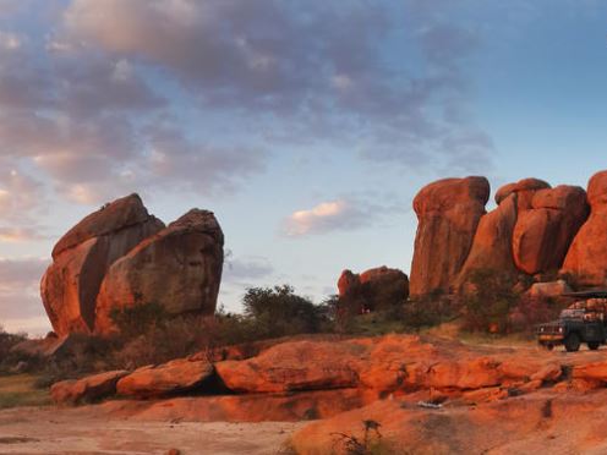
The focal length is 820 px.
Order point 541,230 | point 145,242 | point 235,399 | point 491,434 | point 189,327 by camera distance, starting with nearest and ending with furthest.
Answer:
point 491,434
point 235,399
point 189,327
point 145,242
point 541,230

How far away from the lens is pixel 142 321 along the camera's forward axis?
122 ft

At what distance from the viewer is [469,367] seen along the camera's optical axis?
19.0 meters

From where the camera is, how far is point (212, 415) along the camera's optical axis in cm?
2073

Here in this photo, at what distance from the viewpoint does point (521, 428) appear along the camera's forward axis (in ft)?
48.8

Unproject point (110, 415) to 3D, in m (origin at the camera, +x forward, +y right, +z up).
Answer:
(21.92, -5.17, -5.04)

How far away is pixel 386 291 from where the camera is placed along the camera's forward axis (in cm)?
6063

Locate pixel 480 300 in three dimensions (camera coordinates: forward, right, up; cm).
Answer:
(3819, 826, -340)

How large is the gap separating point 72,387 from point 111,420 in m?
3.62

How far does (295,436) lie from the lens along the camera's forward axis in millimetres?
16453

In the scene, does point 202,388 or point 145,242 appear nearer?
point 202,388

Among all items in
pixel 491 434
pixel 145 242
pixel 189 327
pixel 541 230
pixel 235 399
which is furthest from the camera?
pixel 541 230

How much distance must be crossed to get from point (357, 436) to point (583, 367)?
492cm

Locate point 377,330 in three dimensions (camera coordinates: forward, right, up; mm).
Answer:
(39690, 3594, -5022)

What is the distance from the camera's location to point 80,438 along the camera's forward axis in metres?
18.3

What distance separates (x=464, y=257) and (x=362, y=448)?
4545 centimetres

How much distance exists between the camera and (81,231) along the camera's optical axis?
151 feet

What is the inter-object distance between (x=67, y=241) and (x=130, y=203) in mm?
4073

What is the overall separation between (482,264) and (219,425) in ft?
126

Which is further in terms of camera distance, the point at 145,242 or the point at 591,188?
the point at 591,188

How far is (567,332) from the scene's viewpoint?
24.1 metres

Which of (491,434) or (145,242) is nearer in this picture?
(491,434)

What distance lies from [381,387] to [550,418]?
6.22m
